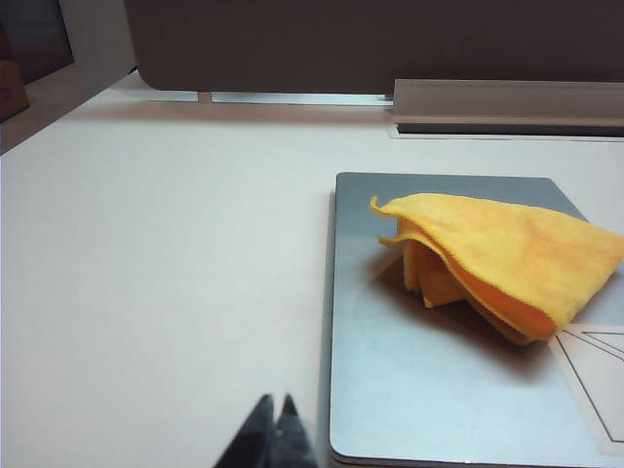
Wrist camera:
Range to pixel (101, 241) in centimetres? 41 cm.
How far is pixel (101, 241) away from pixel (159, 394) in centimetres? 20 cm.
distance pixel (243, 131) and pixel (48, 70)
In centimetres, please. 242 cm.
